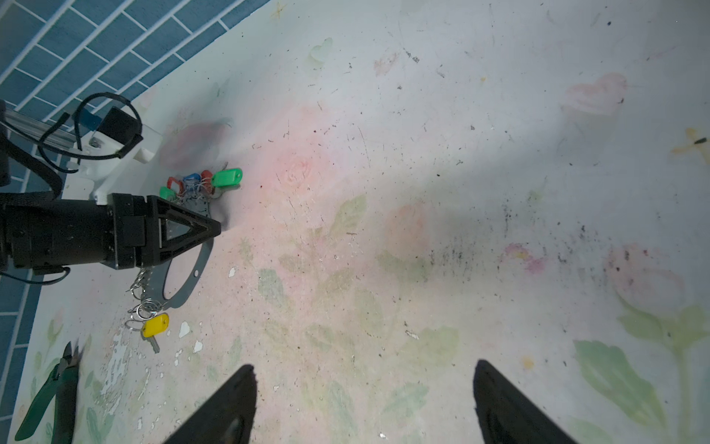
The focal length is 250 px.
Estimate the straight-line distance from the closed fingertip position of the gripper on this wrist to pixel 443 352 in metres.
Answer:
0.130

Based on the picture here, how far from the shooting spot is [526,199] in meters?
0.198

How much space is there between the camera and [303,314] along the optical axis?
0.257 m

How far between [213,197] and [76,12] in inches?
15.66

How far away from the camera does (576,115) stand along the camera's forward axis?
0.197 meters

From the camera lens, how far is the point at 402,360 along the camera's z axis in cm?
21.0

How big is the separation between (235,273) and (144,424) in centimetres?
21.8

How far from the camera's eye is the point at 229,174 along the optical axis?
0.339m

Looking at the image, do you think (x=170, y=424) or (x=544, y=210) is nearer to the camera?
(x=544, y=210)

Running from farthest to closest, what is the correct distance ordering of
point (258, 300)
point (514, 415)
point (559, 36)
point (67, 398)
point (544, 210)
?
point (67, 398) > point (258, 300) > point (559, 36) > point (544, 210) > point (514, 415)

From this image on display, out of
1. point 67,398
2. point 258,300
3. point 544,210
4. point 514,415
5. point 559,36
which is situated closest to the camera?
point 514,415

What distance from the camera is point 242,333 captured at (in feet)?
0.931

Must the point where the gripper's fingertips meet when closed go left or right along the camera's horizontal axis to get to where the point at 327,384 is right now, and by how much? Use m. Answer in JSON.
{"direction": "left", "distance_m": 0.031}

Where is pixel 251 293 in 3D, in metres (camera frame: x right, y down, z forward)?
(-0.127, 0.067, 0.290)

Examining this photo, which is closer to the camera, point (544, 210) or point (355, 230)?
point (544, 210)

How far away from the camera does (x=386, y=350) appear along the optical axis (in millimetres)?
217

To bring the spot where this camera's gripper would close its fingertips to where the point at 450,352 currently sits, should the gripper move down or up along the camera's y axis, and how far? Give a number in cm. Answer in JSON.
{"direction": "down", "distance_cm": 3.8}

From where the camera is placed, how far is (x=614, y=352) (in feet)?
0.525

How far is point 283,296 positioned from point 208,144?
27.4cm

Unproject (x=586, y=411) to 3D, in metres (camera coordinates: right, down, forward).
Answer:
(0.144, 0.107, 0.159)

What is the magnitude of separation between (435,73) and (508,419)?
0.897 feet

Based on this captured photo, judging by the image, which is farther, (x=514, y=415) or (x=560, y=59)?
(x=560, y=59)

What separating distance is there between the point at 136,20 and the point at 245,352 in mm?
558

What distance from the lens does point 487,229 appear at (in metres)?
0.204

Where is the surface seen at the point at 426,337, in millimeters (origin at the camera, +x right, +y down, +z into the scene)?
(54, 81, 206)

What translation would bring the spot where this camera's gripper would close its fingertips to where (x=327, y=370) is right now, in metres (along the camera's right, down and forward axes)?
(-0.031, 0.071, 0.140)

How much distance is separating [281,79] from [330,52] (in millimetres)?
80
